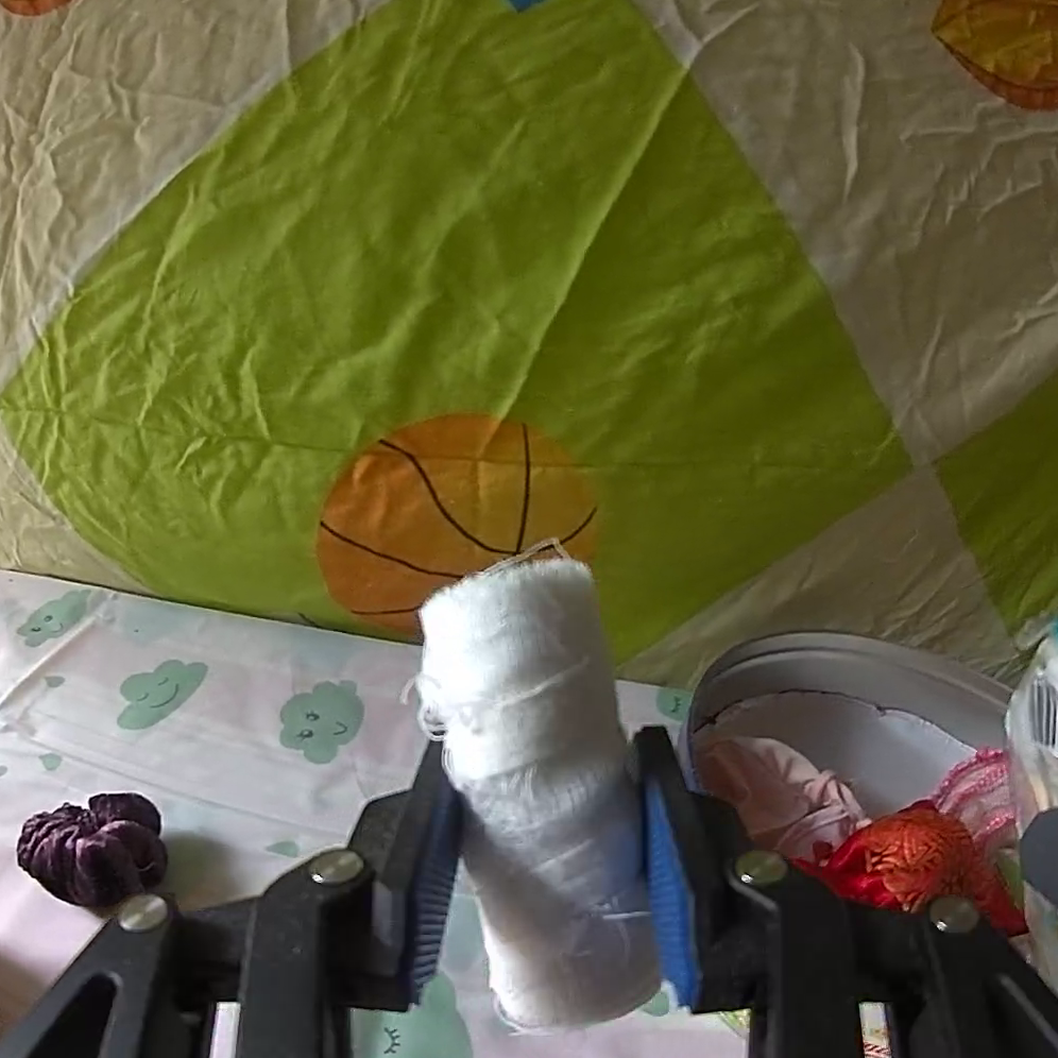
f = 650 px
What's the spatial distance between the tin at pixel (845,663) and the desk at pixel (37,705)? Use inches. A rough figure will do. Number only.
19

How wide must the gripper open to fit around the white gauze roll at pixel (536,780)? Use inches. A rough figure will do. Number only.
1

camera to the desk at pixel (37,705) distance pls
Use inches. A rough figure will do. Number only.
11

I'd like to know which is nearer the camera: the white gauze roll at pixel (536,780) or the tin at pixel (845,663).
white gauze roll

